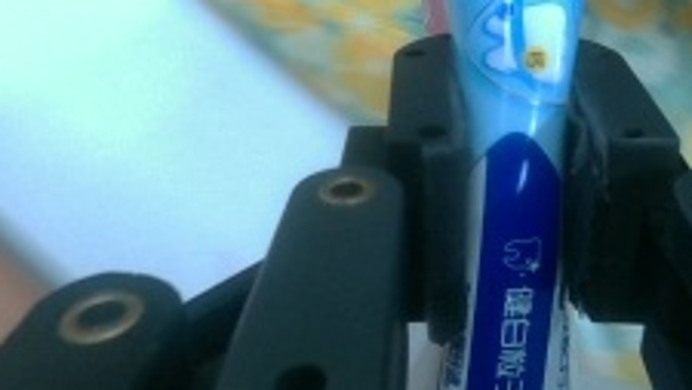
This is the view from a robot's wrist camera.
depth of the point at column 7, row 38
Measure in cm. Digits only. 32.1
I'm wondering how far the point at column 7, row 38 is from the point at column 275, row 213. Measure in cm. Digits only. 14.7
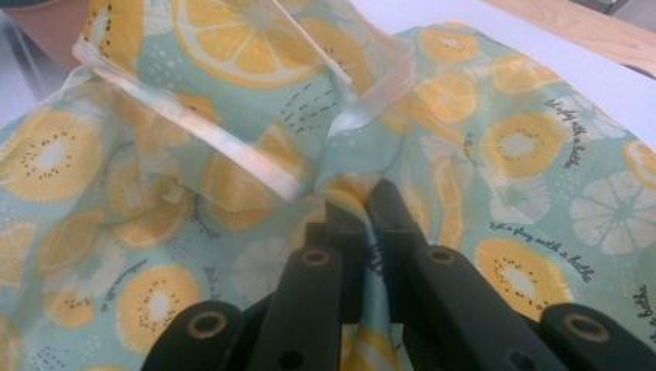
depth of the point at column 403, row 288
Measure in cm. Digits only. 7.9
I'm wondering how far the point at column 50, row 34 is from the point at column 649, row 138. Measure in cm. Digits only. 46.2
